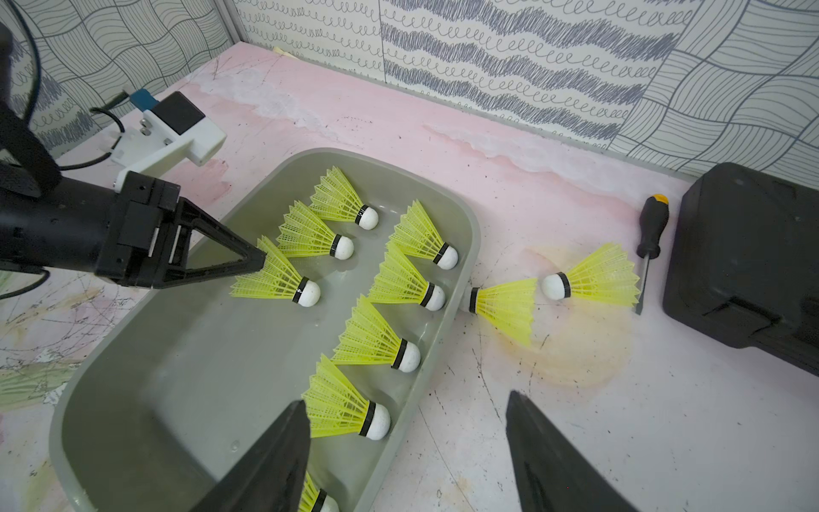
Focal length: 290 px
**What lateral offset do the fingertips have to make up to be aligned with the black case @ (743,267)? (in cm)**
My estimate is 30.3 cm to the right.

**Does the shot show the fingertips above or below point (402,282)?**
In the shot, the fingertips are below point (402,282).

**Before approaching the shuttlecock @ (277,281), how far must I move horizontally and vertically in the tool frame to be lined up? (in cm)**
It's 13.1 cm to the left and 6.8 cm down.

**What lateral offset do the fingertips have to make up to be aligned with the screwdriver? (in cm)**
My estimate is 29.9 cm to the right.

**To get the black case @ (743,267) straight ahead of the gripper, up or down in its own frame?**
In the tool frame, the vertical direction toward the black case @ (743,267) is down.

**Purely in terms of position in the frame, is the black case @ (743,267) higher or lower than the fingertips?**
In the frame, the black case @ (743,267) appears higher than the fingertips.

